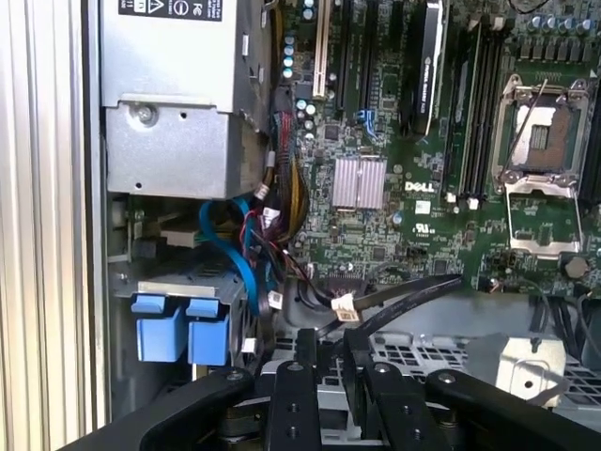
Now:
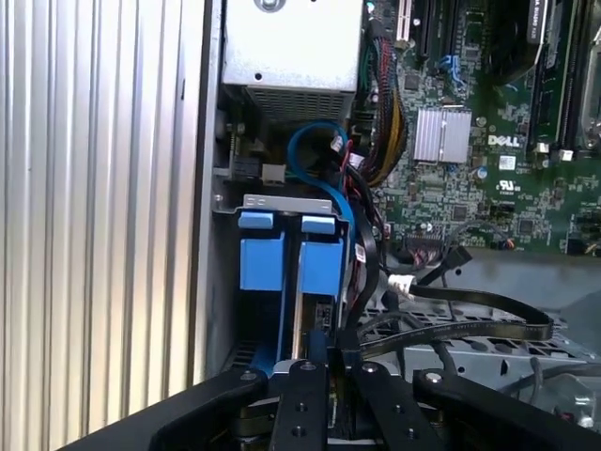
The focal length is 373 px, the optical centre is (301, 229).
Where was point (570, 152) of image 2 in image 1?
[476, 201]
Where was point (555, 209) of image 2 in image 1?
[467, 250]
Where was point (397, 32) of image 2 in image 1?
[313, 88]
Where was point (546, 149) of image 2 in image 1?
[453, 199]
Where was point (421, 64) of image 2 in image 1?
[340, 114]
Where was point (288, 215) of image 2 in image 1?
[180, 296]
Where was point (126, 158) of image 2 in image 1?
[68, 200]
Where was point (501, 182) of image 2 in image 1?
[417, 225]
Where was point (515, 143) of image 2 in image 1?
[430, 188]
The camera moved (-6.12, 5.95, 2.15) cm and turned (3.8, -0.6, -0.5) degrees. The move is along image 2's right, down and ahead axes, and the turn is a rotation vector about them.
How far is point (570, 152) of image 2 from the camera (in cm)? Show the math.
Match in image 1: (476, 201)
Lens distortion: small
Without the rotation = (476, 201) rotated by (-3.8, 0.6, 0.5) degrees = (480, 227)
Parallax in x = 480 − 570 = -90 px
Pixels from centre = 480 − 301 = 179 px
Depth = (focal length × move right − pixels from centre × move ahead) / parallax = (373 × (-6.12) − 179 × 2.15) / (-90) = (-2282.76 − 384.85) / (-90) = -2667.61 / (-90) = 29.6 cm
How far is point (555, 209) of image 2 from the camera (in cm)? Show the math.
Match in image 1: (467, 250)
Lens distortion: small
Without the rotation = (467, 250) rotated by (-3.8, 0.6, 0.5) degrees = (472, 277)
Parallax in x = 472 − 555 = -83 px
Pixels from centre = 472 − 301 = 171 px
Depth = (focal length × move right − pixels from centre × move ahead) / parallax = (373 × (-6.12) − 171 × 2.15) / (-83) = (-2282.76 − 367.65) / (-83) = -2650.41 / (-83) = 31.9 cm
